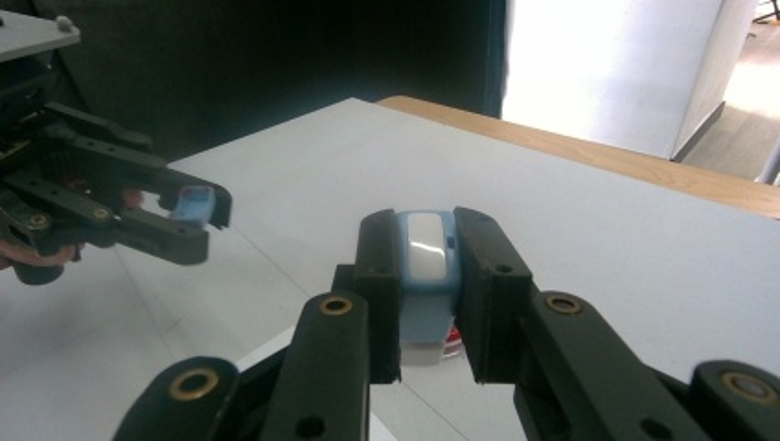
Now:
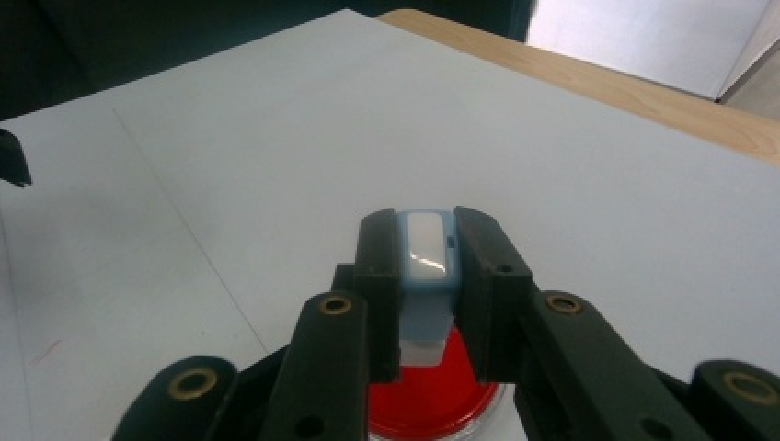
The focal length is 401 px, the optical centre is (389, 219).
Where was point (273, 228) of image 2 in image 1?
[320, 244]
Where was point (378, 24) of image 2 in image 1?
[377, 108]
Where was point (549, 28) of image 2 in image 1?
[520, 108]
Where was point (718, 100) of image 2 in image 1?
[672, 159]
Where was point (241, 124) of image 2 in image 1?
[284, 180]
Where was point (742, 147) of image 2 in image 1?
[649, 179]
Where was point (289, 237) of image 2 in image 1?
[333, 249]
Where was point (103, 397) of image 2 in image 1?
[220, 346]
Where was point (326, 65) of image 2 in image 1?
[342, 138]
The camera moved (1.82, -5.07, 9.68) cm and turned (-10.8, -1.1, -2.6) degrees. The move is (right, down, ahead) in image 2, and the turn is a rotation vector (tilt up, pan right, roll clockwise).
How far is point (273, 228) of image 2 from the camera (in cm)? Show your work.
Match in image 1: (320, 244)
Lens distortion: small
Without the rotation = (320, 244) rotated by (10.8, 1.1, 2.6) degrees = (328, 165)
Parallax in y = 165 − 228 = -63 px
Pixels from centre = 165 − 219 = -54 px
Depth = (focal length × move down − pixels from centre × move ahead) ÷ parallax = (401 × (-5.07) − (-54) × 9.68) ÷ (-63) = (-2033.07 − (-522.72)) ÷ (-63) = -1510.35 ÷ (-63) = 24.0 cm
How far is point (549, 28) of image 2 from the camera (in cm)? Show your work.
Match in image 1: (520, 108)
Lens distortion: small
Without the rotation = (520, 108) rotated by (10.8, 1.1, 2.6) degrees = (546, 27)
Parallax in x = 546 − 549 = -3 px, too small to triangulate
Estimated depth ≈ 152.3 cm
